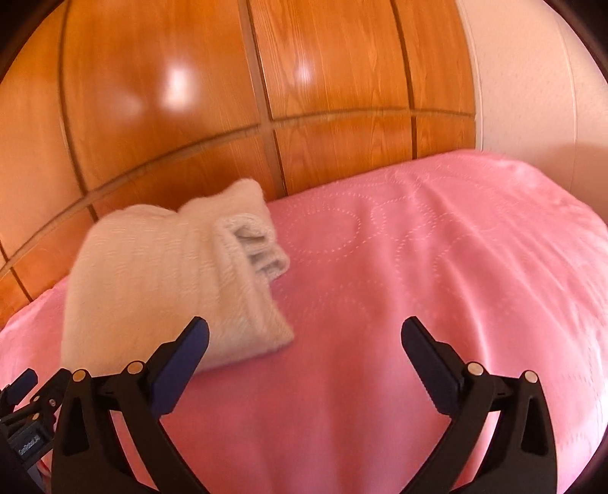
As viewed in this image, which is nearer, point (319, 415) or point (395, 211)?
point (319, 415)

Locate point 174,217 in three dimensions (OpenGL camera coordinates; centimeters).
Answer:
(-15.5, 4.1, -25.0)

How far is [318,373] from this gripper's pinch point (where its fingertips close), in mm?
60

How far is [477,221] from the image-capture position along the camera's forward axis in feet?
0.86

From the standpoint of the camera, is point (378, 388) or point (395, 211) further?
point (395, 211)

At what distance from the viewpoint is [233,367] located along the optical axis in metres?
0.16

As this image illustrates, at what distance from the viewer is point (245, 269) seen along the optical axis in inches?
6.95

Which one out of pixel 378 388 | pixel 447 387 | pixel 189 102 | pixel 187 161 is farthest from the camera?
pixel 187 161

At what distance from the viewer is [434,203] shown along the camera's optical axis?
0.31m

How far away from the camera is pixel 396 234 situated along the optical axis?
0.27 metres

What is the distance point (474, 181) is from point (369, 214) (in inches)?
10.63

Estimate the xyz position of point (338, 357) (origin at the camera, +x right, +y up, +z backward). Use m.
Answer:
(0.027, -0.079, -0.163)

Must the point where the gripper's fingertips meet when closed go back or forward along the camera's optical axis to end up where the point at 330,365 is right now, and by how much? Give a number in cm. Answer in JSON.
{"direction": "forward", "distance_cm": 3.0}

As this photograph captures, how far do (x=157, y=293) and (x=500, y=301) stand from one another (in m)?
0.31

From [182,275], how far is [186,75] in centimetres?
32.6

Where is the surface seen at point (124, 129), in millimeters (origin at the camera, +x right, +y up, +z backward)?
(-298, 204, -265)

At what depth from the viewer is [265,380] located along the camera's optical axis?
0.16 meters

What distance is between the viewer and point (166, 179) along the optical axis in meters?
0.35

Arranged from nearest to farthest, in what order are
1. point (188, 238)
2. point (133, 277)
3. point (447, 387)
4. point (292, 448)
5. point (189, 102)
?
point (447, 387), point (292, 448), point (133, 277), point (188, 238), point (189, 102)

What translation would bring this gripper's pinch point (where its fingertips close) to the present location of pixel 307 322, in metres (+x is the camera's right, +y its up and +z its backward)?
(0.003, -0.024, -0.065)

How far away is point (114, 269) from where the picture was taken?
17.8cm

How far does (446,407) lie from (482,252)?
22.6 centimetres

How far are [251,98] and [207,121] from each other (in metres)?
0.09

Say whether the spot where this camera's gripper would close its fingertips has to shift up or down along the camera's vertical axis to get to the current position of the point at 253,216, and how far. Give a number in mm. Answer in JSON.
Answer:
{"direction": "up", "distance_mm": 67}

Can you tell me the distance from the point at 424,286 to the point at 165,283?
0.23m

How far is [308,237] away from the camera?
0.29 meters
